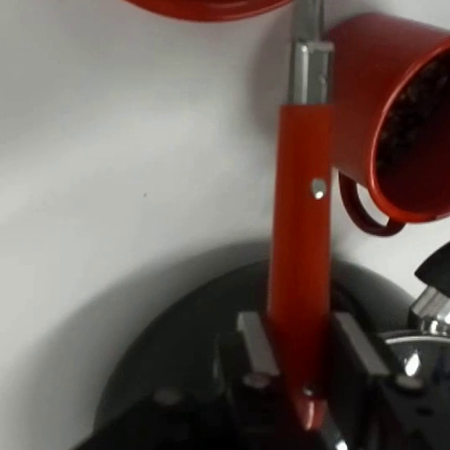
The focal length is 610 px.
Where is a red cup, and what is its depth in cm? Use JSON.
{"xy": [446, 166], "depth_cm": 31.7}
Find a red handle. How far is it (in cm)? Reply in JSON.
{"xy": [298, 304], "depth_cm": 15.8}
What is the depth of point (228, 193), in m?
0.35
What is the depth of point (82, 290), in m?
0.35
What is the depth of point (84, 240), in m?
0.33
